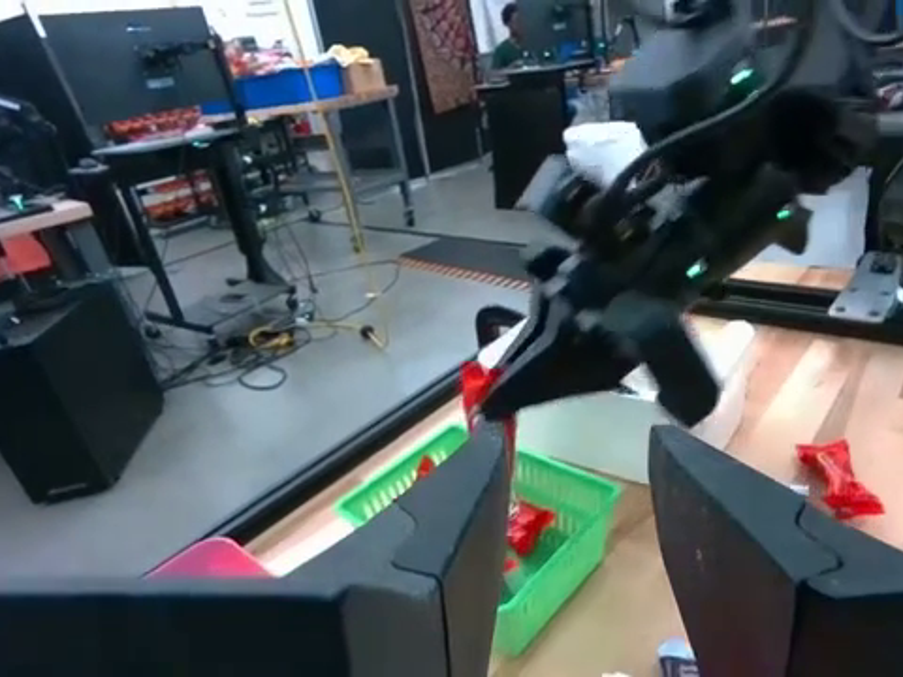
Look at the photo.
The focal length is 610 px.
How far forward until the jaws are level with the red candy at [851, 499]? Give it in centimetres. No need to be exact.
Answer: The approach-axis offset between the TCP and the red candy at [851, 499] is 23 centimetres.
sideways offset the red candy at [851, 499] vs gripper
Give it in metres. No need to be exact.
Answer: The lateral shift required before the jaws line up with the red candy at [851, 499] is 0.20 metres to the right.
